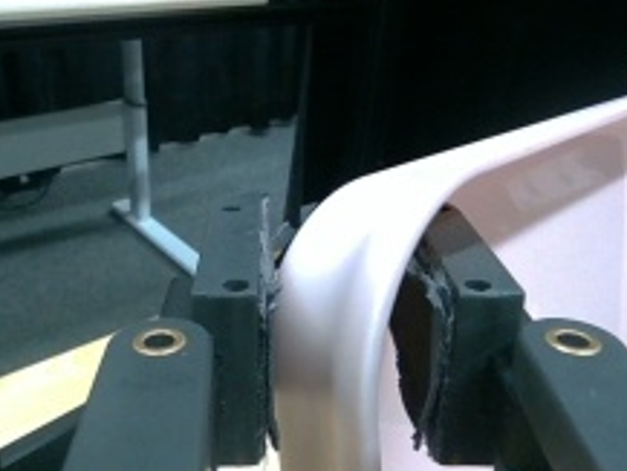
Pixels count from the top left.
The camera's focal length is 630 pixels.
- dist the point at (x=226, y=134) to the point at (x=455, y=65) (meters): 1.42
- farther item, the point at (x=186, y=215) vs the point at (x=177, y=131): point at (x=177, y=131)
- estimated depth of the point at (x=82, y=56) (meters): 1.94
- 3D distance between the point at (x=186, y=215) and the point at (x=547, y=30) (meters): 1.21
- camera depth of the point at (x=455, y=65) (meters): 1.36
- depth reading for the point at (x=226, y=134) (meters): 2.61
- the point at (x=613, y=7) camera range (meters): 1.05
